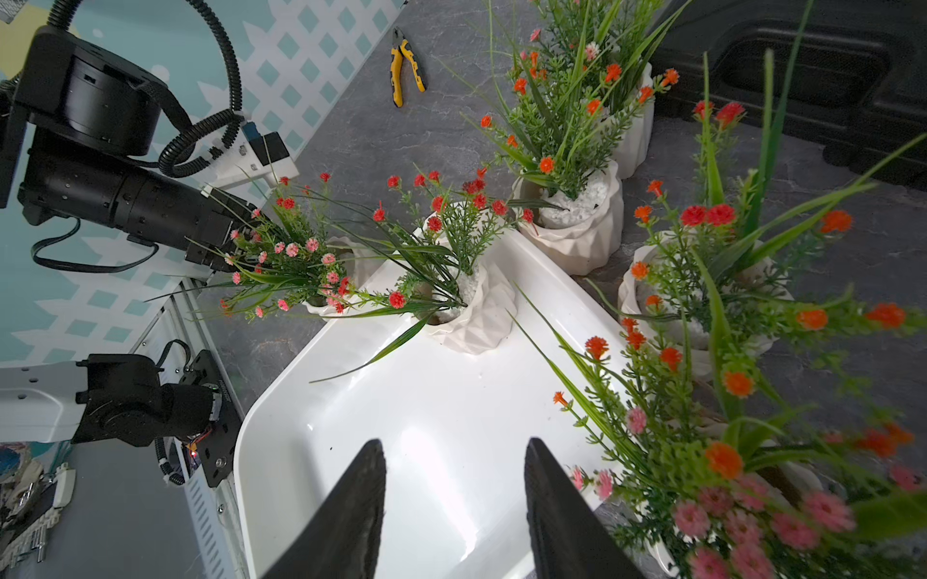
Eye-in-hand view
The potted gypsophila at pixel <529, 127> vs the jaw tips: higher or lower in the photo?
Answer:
Higher.
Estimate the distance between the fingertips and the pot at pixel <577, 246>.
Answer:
Roughly 21.0 centimetres.
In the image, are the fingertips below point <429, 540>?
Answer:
No.
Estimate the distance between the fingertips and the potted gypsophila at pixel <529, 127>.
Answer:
Roughly 20.0 centimetres.
